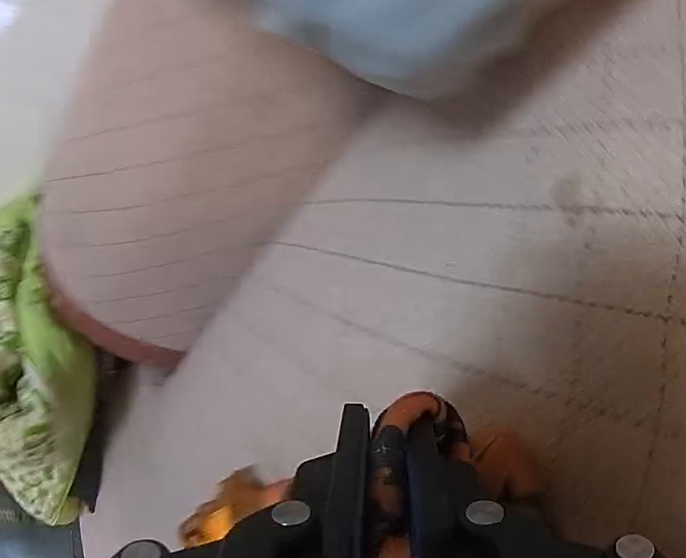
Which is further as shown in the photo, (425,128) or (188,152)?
(188,152)

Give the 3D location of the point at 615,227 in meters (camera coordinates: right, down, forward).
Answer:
(0.094, -0.018, 0.150)

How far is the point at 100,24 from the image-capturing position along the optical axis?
34.6 centimetres

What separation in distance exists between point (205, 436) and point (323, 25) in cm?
34.9

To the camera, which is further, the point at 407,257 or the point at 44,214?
the point at 44,214

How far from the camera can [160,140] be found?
1.163 feet

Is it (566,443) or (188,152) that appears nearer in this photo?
(566,443)

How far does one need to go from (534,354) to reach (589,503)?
0.06m

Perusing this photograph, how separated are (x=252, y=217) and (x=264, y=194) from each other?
0.084 feet

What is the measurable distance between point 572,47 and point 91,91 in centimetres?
37.0

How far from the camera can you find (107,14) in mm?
335

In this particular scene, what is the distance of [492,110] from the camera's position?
214 mm

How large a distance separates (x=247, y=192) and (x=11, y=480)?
642 mm

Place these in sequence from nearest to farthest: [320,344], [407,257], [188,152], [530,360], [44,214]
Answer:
[530,360] → [407,257] → [320,344] → [188,152] → [44,214]

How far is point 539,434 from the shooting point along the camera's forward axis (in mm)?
156

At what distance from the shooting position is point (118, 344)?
0.54 m

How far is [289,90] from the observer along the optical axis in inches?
12.51

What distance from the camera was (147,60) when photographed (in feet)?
1.05

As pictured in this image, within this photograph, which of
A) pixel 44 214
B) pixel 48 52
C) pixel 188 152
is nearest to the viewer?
pixel 188 152

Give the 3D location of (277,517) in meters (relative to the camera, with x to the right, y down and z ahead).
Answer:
(-0.011, 0.040, 0.075)

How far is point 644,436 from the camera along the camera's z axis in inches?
4.88

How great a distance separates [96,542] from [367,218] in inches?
30.21

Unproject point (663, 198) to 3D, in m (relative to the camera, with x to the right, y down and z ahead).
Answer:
(0.105, -0.027, 0.136)
